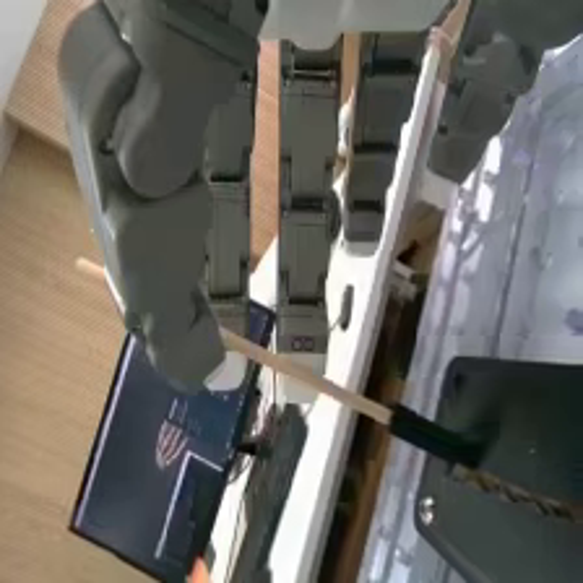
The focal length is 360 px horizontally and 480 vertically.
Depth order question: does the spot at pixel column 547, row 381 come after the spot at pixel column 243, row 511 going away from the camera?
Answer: no
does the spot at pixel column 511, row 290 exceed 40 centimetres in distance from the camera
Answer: no
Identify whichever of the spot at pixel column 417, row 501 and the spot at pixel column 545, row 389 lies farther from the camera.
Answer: The spot at pixel column 417, row 501, by depth.
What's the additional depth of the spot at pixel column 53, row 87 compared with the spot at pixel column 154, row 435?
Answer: 141.7 centimetres.
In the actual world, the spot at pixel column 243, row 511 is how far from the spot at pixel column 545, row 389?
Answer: roughly 93.5 centimetres
